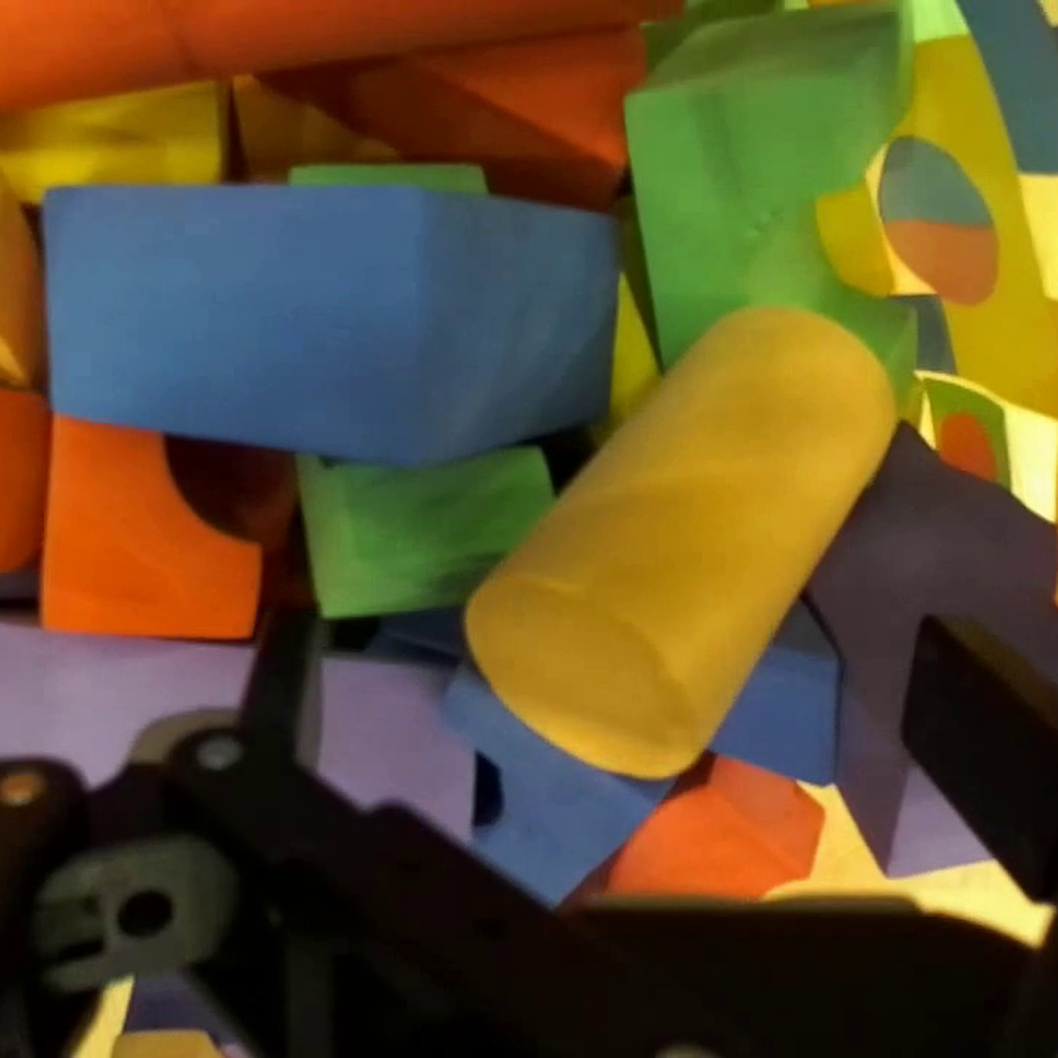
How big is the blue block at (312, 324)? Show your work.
Actual span: about 10.0 cm
Endpoints: (49, 322), (613, 328)
Span in the image = sqrt((613 - 49)^2 + (328 - 322)^2) = 564 px
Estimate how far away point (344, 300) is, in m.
0.16
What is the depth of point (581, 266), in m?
0.19
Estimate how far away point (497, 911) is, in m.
0.08
